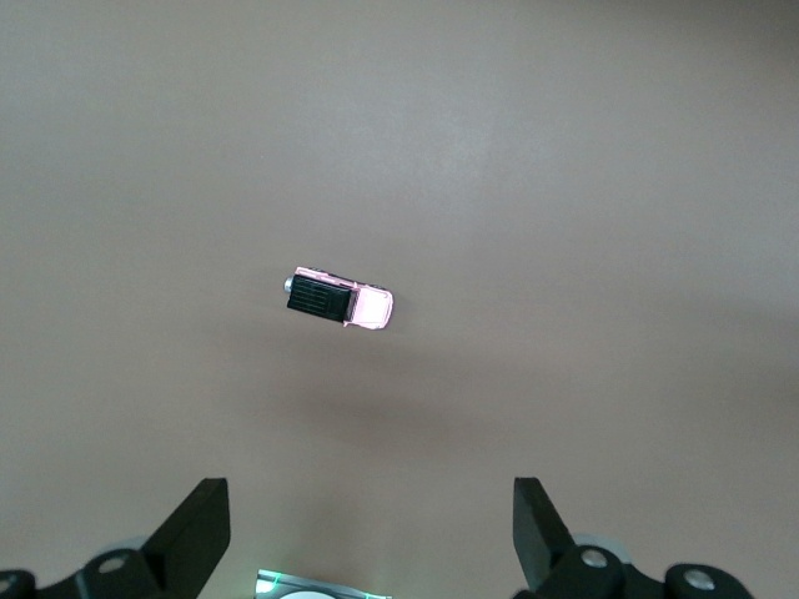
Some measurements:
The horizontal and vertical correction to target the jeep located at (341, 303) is 6.4 centimetres to the left and 2.7 centimetres up.
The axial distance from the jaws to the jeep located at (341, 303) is 41.5 centimetres.
